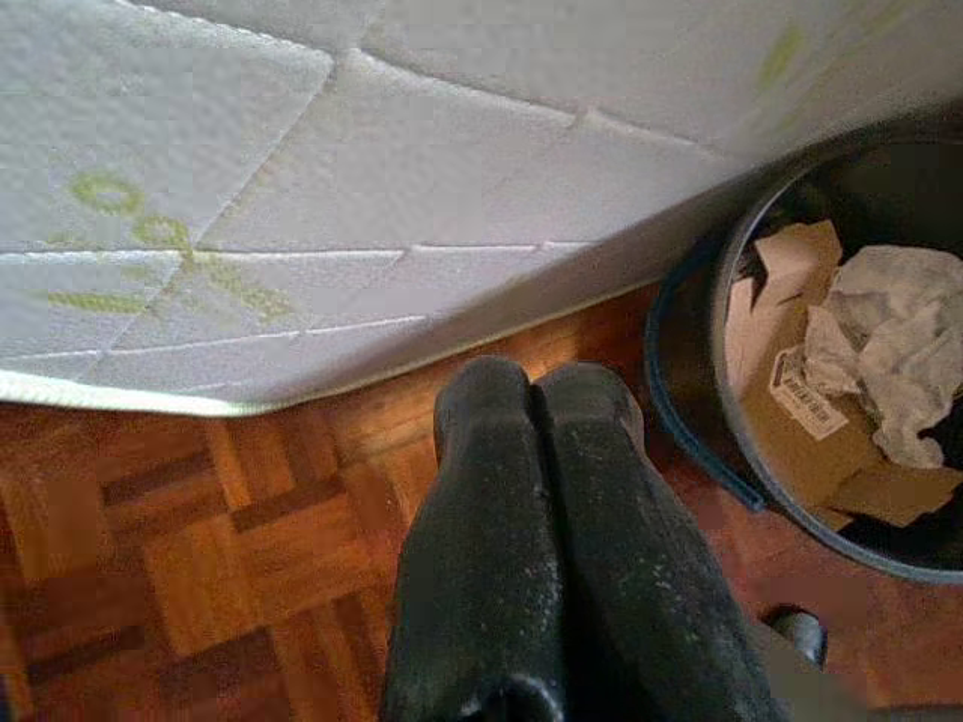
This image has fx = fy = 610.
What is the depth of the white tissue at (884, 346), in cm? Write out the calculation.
True size ≈ 16.8 cm
Edge pixels: (884, 245), (884, 450)
Apparent size = 450 - 245 = 205 px
Distance = focal length × true size / apparent size = 610 × 16.8 / 205 = 50.0 cm
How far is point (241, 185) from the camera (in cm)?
16.4
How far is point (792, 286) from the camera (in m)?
0.473
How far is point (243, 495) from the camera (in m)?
0.628
